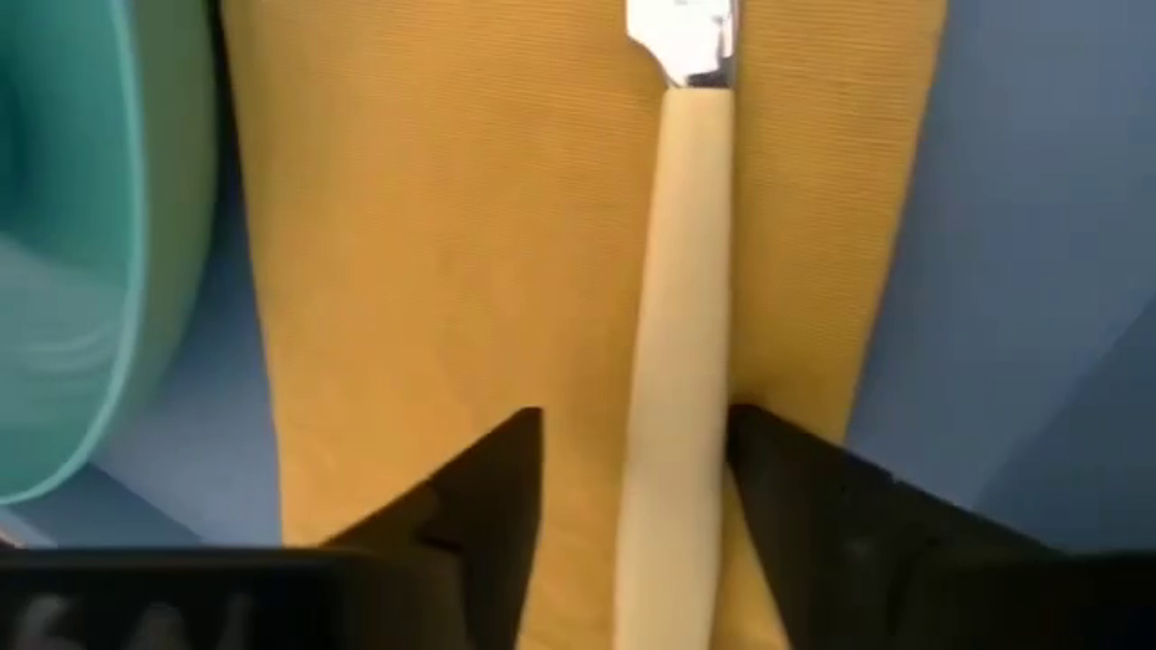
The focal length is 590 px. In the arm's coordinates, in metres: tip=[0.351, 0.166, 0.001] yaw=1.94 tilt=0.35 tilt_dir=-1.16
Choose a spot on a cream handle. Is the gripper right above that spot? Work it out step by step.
Cream handle: at (678, 363)
Where the gripper would land: (637, 427)
Offset right in the picture: about 0.009 m
Offset up in the picture: about 0.020 m
Picture right, in the arm's axes = (cos(yaw), sin(yaw)) = (cos(1.94), sin(1.94)) = (-0.361, 0.933)
Picture up, in the arm's axes = (-sin(yaw), cos(yaw)) = (-0.933, -0.361)
Move = offset right * picture right + offset up * picture up = 0.009 * (-0.361, 0.933) + 0.020 * (-0.933, -0.361) = (-0.022, 0.001) m
New position = tip + move = (0.351, 0.166) + (-0.022, 0.001) = (0.329, 0.167) m
Distance to move = sqrt((-0.022)^2 + 0.001^2) = 0.022 m
Lined up (within 0.02 m)? 0.022 >= 0.02, so no
